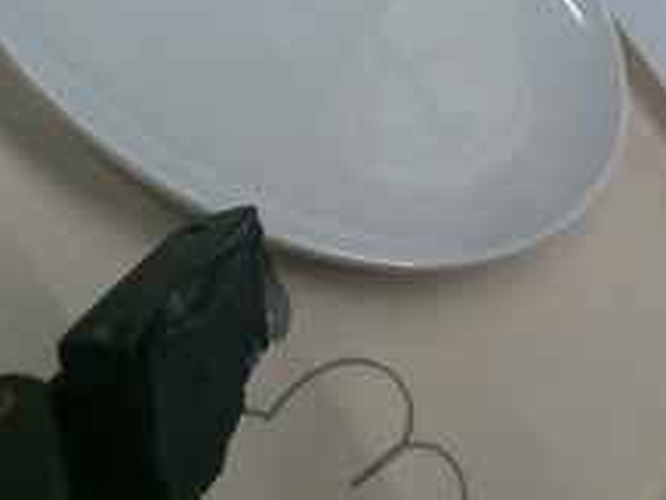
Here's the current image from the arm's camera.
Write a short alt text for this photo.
A dark gripper reaches toward the edge of a shiny white plate on a beige surface with a grey curved line drawing.
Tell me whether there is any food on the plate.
No, the plate is empty.
I'm wondering how far pixel (16, 168) is from pixel (78, 103). Measure in millimeters. Digits only.
18
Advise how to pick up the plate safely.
Grip the rim gently and keep it level.
How far apart, point to point, are pixel (195, 341) and the plate at (272, 26)? Measure in millimeters. Digits only.
135
With pixel (16, 168) as zero, what's the depth of pixel (559, 381)? Measure in millimeters. Digits only.
28
Which is nearer to us in this shot, pixel (195, 341) or the plate at (272, 26)?
pixel (195, 341)
